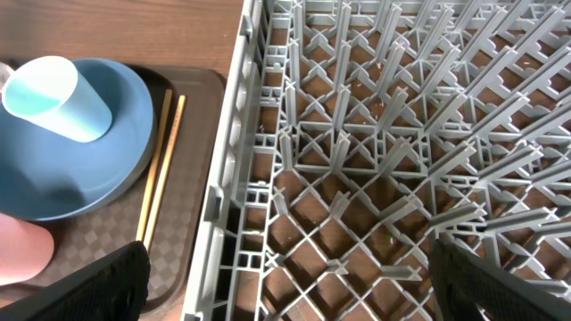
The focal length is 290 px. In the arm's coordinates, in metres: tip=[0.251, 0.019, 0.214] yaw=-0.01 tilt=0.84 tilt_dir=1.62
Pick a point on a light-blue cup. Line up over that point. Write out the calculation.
Light-blue cup: pixel (50, 97)
Going straight down, the gripper lands at: (298, 277)
Offset right in the image ≈ -0.281 m
Offset up in the image ≈ 0.189 m
Image right, in the arm's axes = (cos(yaw), sin(yaw)) = (cos(-0.01), sin(-0.01)) = (1.000, -0.010)
Image up, in the arm's axes = (-sin(yaw), cos(yaw)) = (0.010, 1.000)
Move = offset right × image right + offset up × image up = -0.281 × (1.000, -0.010) + 0.189 × (0.010, 1.000) = (-0.279, 0.192) m
Target = tip + move = (0.251, 0.019) + (-0.279, 0.192) = (-0.028, 0.211) m
Distance to move = √((-0.279)² + 0.192²) = 0.339 m
Lined up before moving (within 0.02 m)? 0.339 ≥ 0.02, so no
